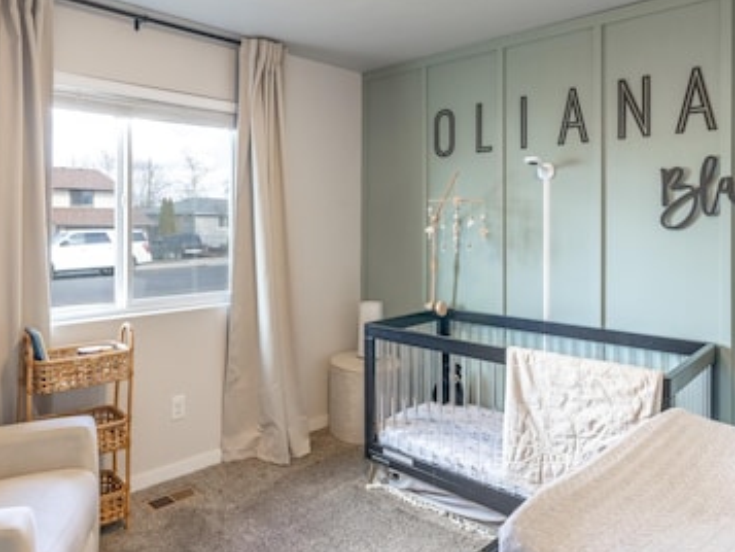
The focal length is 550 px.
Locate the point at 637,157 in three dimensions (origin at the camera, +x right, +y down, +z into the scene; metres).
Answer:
(1.24, -0.57, 2.74)

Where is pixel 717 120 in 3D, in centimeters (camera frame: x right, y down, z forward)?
(147, -68, 254)

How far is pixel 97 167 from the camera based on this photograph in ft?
8.12

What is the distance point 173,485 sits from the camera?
2.72 meters

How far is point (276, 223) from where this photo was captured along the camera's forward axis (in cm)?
303

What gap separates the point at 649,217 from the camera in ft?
8.98

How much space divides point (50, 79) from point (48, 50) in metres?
0.12

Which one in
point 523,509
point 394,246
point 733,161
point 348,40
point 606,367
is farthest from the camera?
point 394,246

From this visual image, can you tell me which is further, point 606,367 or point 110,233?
point 110,233

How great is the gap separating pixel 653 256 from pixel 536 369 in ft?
3.14

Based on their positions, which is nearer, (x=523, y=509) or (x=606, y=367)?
(x=523, y=509)

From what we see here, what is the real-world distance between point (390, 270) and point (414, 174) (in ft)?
2.13

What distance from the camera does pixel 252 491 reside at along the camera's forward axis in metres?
2.71

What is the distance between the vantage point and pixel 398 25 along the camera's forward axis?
279 centimetres

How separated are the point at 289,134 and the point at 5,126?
1.61 meters

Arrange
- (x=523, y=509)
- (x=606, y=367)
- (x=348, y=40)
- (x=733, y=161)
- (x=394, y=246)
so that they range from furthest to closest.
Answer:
(x=394, y=246) > (x=348, y=40) > (x=733, y=161) > (x=606, y=367) > (x=523, y=509)

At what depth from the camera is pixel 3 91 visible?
195cm

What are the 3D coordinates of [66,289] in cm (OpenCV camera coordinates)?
(-142, 6, 242)

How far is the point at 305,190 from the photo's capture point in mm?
3380

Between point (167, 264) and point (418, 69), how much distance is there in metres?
1.94

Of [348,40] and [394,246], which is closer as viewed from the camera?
[348,40]

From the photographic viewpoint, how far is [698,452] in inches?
60.1

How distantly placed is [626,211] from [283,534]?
7.03ft
